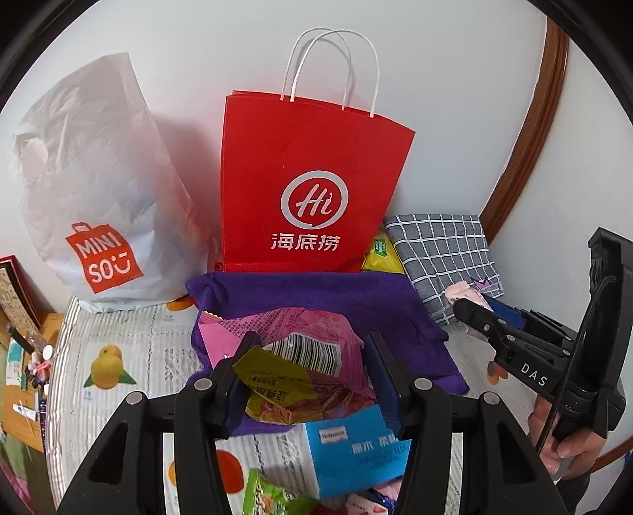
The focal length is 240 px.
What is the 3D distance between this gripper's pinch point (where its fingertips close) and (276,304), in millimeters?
228

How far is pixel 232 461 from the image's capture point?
192 millimetres

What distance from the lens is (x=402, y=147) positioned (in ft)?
0.860

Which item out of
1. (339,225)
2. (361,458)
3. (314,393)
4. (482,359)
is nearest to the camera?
(314,393)

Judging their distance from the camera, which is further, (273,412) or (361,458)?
(361,458)

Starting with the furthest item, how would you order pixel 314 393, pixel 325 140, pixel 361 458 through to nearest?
pixel 325 140
pixel 361 458
pixel 314 393

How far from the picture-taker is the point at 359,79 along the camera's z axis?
0.270 m

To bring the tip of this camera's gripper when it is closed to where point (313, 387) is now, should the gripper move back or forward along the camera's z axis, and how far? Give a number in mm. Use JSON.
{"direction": "back", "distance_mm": 42}

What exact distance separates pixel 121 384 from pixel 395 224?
518 millimetres

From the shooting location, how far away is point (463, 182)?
47.4 cm

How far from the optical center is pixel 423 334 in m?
0.342

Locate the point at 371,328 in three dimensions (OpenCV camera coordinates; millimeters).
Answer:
(91, 81, 357)

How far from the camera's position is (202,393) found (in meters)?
0.065

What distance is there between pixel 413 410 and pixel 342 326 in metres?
0.060

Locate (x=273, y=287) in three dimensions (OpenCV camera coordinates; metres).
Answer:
(-0.056, 0.019, 0.357)

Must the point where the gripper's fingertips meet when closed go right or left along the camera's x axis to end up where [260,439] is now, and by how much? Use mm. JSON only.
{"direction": "left", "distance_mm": 55}

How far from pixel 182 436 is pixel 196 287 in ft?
0.929

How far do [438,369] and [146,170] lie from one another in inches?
17.19

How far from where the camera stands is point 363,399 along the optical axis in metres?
0.103

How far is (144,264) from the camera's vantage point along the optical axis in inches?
9.22

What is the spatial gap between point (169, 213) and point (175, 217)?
0.015 meters

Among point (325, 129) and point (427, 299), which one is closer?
point (325, 129)

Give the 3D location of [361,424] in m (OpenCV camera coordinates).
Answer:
(0.048, 0.144, 0.199)

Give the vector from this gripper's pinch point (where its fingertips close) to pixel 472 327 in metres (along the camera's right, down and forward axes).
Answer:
(0.128, 0.007, 0.029)

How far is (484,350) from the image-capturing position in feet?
1.214

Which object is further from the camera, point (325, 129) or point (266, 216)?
point (266, 216)

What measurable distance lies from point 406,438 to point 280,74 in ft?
1.237
